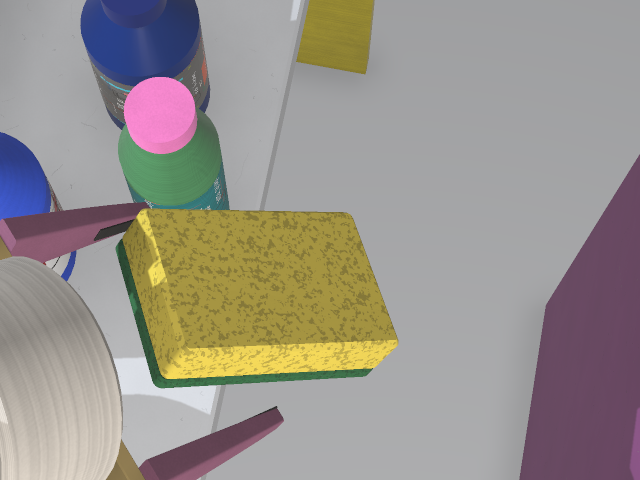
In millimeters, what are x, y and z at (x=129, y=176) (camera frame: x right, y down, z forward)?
(-85, -28, 649)

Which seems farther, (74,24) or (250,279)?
(74,24)

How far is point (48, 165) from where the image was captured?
2.491 feet

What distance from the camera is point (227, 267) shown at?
1.777 feet

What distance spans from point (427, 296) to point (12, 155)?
91.0cm

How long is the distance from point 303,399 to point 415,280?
0.172 meters

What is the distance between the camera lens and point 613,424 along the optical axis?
3.247ft

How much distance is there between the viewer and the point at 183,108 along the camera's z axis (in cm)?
61.3

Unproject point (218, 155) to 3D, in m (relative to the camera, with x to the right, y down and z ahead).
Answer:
(-0.045, -0.038, 0.654)

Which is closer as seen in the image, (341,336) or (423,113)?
(341,336)

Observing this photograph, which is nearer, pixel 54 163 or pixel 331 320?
pixel 331 320

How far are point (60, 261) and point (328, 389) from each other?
801mm

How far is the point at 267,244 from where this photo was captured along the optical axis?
1.831 feet

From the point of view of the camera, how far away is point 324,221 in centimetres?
58.0

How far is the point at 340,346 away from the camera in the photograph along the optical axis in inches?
21.60

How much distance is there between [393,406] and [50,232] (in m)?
1.002

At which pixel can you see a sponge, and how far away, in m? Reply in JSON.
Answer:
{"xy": [253, 296], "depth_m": 0.540}

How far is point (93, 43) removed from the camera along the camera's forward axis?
68.2 centimetres
